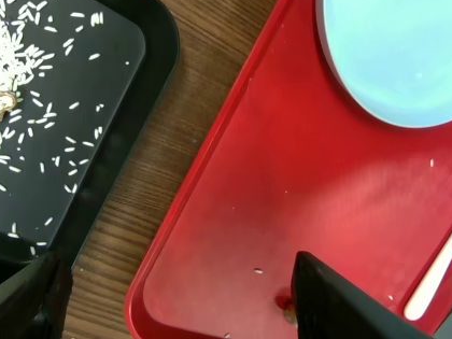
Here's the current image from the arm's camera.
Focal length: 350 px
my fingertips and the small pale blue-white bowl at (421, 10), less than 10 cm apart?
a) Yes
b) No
b) No
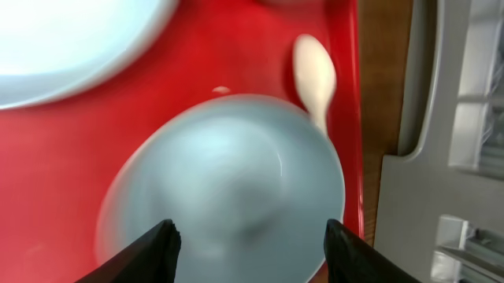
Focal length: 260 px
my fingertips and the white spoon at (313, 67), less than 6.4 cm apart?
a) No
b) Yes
a) No
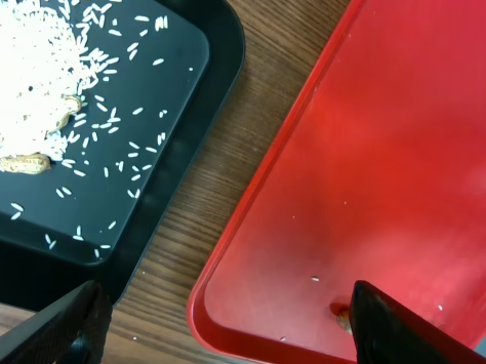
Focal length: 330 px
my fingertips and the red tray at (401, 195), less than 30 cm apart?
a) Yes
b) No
a) Yes
